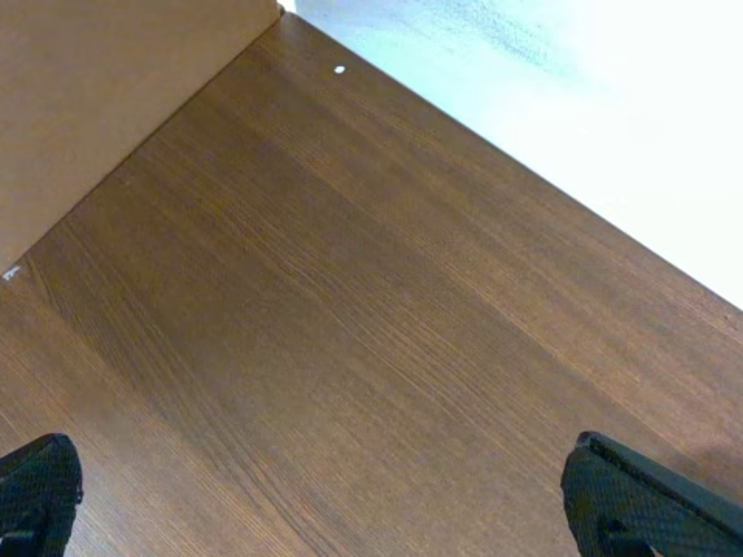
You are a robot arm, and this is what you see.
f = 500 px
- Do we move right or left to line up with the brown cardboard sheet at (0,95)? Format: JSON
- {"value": "left"}
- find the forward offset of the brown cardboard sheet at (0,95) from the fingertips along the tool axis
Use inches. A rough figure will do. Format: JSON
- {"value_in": 14}
